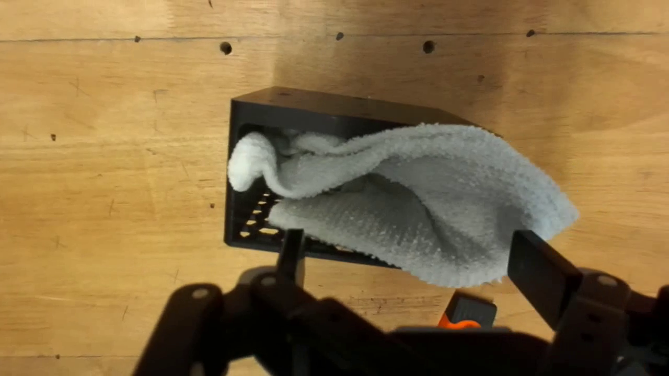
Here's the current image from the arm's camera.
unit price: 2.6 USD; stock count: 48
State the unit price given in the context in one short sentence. The unit price is 2.6 USD.
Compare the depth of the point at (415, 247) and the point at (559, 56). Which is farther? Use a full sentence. In this photo, of the point at (415, 247) and the point at (559, 56), the more distant one is the point at (559, 56).
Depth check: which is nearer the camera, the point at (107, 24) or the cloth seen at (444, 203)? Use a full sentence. Depth-wise, of the point at (107, 24) and the cloth seen at (444, 203), the nearer is the cloth seen at (444, 203).
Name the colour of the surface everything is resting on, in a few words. Light yellowish brown
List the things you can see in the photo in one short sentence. A pale cloth, a black box with holes in it, a small black and orange object, dark gripper fingers and a wooden surface are in view.
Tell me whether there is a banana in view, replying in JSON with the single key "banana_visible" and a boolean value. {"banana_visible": false}
